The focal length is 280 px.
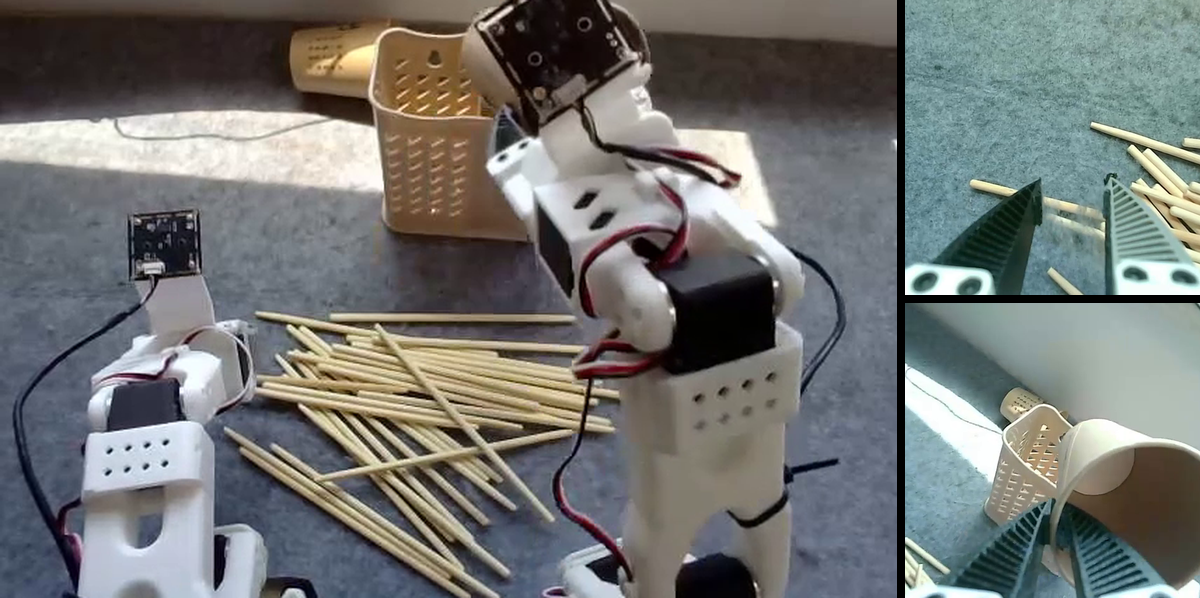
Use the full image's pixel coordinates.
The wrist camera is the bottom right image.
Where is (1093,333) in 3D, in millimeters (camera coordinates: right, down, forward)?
(57, -165, 398)

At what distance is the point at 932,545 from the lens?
0.34 meters

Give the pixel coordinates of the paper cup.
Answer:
[1150, 508]

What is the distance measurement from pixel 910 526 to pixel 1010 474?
15.2 centimetres

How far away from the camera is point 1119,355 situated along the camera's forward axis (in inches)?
15.52

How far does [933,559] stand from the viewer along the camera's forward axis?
1.087 ft

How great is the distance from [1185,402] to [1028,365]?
0.28m

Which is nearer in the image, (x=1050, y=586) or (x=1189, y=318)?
(x=1189, y=318)

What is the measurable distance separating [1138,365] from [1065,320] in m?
0.12

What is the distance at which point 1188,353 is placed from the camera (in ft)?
1.10

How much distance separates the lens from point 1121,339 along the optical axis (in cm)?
37.9

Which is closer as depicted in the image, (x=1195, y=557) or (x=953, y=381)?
(x=1195, y=557)

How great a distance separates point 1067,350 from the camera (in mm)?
444

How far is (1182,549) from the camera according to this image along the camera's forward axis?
0.13m

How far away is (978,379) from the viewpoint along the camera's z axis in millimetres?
514

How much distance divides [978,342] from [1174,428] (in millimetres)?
386

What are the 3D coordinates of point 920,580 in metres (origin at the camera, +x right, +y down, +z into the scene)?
(-0.137, 0.136, 0.308)

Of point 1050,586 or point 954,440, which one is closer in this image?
point 1050,586
